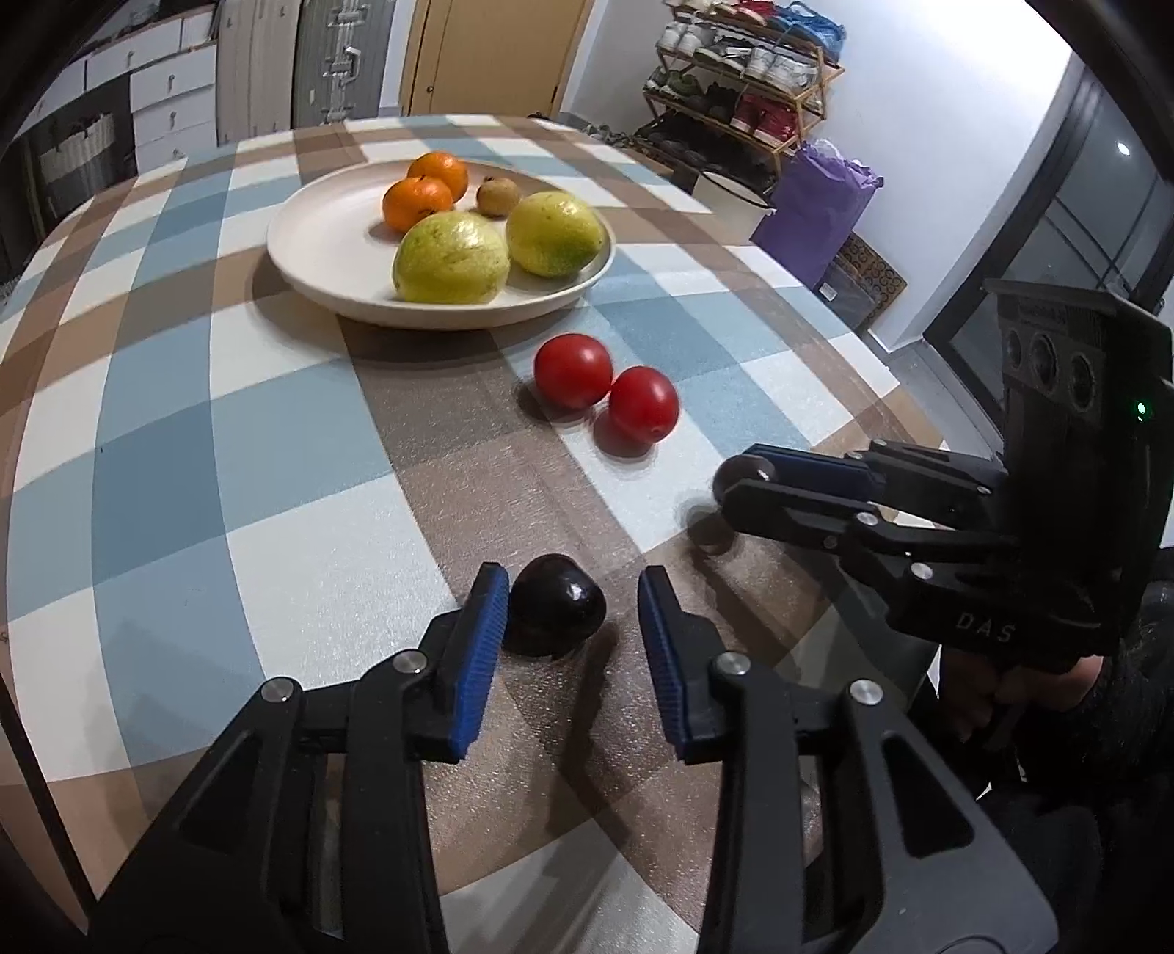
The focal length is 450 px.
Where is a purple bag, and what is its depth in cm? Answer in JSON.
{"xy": [825, 190], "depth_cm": 99.4}
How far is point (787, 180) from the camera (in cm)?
108.7
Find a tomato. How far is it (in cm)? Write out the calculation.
Location: (572, 365)
Edges: (534, 371), (612, 371)
Apparent size = 612 - 534 = 78 px
Physical size ≈ 3.0 cm
Depth = focal length × physical size / apparent size = 450 × 3.0 / 78 = 17.3 cm
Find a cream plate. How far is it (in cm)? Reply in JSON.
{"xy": [332, 246], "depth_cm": 20.7}
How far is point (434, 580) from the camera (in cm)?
13.1
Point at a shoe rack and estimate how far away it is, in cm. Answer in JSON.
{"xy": [808, 107], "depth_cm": 100.7}
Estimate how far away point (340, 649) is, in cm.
11.0
